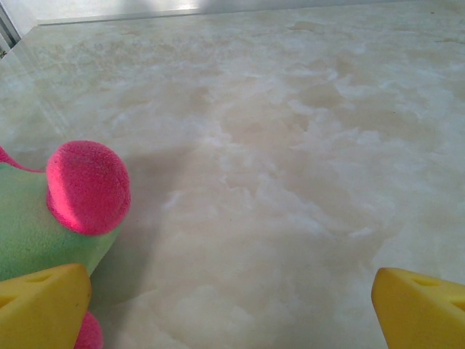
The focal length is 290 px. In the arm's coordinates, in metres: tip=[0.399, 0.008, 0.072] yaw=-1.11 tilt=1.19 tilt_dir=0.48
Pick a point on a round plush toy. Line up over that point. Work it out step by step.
Round plush toy: pixel (36, 233)
Spot straight below the gripper: (232, 330)
Error right in the image ~ -0.081 m
Error up in the image ~ 0.023 m
Image right, in the arm's axes = (cos(yaw), sin(yaw)) = (cos(-1.11), sin(-1.11)) = (0.445, -0.896)
Image up, in the arm's axes = (-sin(yaw), cos(yaw)) = (0.896, 0.445)
Move = error right * image right + error up * image up = -0.081 * (0.445, -0.896) + 0.023 * (0.896, 0.445) = (-0.015, 0.083) m
Goal = tip + move = (0.399, 0.008) + (-0.015, 0.083) = (0.384, 0.091) m
Length of the move = sqrt((-0.015)**2 + 0.083**2) = 0.084 m
Already lined up (within 0.02 m)? 0.084 >= 0.02, so no
